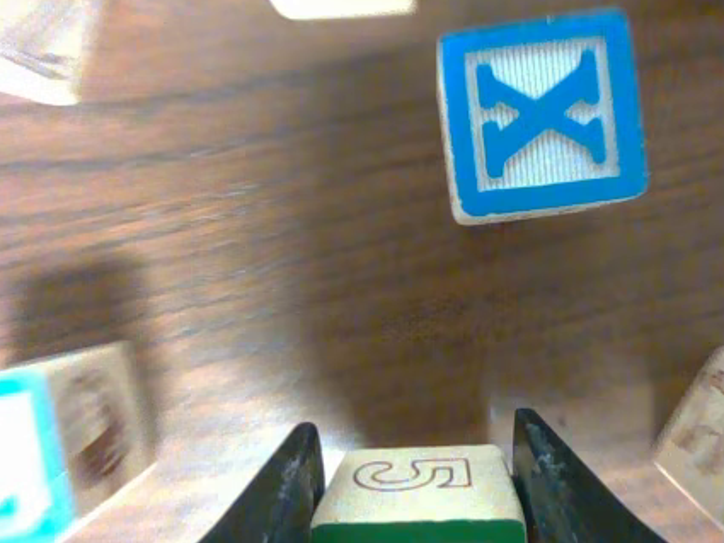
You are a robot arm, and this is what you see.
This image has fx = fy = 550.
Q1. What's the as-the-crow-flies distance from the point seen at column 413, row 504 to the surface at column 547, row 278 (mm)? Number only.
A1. 60

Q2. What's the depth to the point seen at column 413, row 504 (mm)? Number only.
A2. 76

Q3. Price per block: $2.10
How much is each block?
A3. Each block costs $2.10.

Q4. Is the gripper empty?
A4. No, it's holding a block.

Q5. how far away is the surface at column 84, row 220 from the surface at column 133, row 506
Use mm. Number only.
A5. 66

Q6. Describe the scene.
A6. A dark gripper holds a pale block with a 5 on top and a green front face, above a brown wood-grain surface. A blue-framed block showing an X lies nearby. Parts of other pale blocks or objects, some blurry, are visible around the edges.

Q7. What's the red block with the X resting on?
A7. The block with the X is blue, not red, and it's resting on a dark wood-grain surface.

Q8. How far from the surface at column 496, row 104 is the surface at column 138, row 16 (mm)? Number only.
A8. 87

